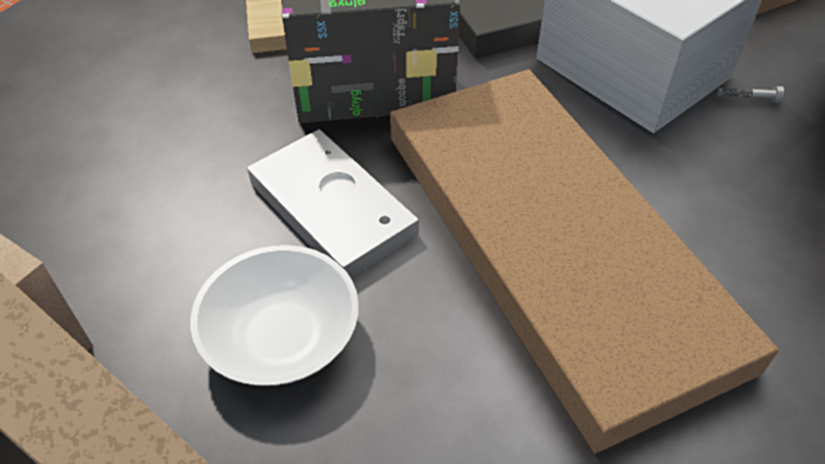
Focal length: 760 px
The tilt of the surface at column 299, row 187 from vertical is 90 deg.
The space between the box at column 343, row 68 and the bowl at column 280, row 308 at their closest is 121 millimeters.
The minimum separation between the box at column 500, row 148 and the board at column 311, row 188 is 18 millimeters.
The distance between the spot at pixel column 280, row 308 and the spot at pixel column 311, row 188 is 79 millimeters.
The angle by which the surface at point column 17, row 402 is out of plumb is 58 deg.
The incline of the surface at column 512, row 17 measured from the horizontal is 0 deg.
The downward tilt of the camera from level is 50 deg.
